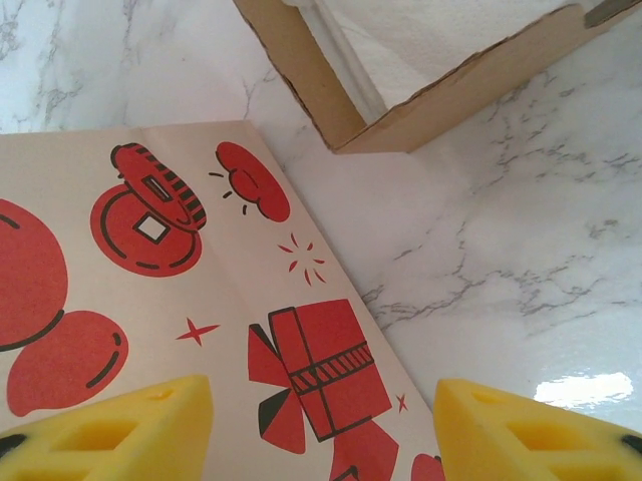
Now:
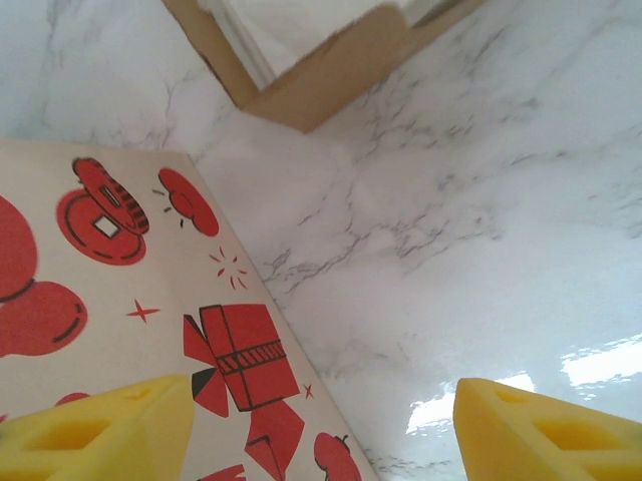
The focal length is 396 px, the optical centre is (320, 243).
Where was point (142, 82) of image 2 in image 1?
[219, 82]
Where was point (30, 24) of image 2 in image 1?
[109, 19]
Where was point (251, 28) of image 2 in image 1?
[346, 25]
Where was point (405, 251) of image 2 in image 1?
[532, 308]
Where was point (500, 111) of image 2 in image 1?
out of view
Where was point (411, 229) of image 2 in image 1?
[544, 283]
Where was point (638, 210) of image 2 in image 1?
out of view
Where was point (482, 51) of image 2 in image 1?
out of view
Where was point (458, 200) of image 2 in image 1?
[619, 255]
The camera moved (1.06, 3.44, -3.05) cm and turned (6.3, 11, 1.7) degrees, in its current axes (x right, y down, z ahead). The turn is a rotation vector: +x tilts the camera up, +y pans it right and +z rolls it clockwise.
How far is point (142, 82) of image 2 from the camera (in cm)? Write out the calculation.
Match in image 1: (219, 82)
Lens distortion: small
With the camera's turn undone = (219, 82) rotated by (-6.3, -11, -1.7) degrees = (134, 126)
Parallax in y = 126 − 82 = 44 px
Pixels from centre = 126 − 243 = -117 px
Depth = (focal length × move down − pixels from centre × move ahead) / parallax = (396 × 3.44 − (-117) × (-3.05)) / 44 = (1362.24 − 356.85) / 44 = 1005.39 / 44 = 22.8 cm
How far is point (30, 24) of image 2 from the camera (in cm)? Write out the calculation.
Match in image 1: (109, 19)
Lens distortion: small
With the camera's turn undone = (109, 19) rotated by (-6.3, -11, -1.7) degrees = (9, 56)
Parallax in y = 56 − 24 = 32 px
Pixels from centre = 56 − 243 = -187 px
Depth = (focal length × move down − pixels from centre × move ahead) / parallax = (396 × 3.44 − (-187) × (-3.05)) / 32 = (1362.24 − 570.35) / 32 = 791.89 / 32 = 24.7 cm
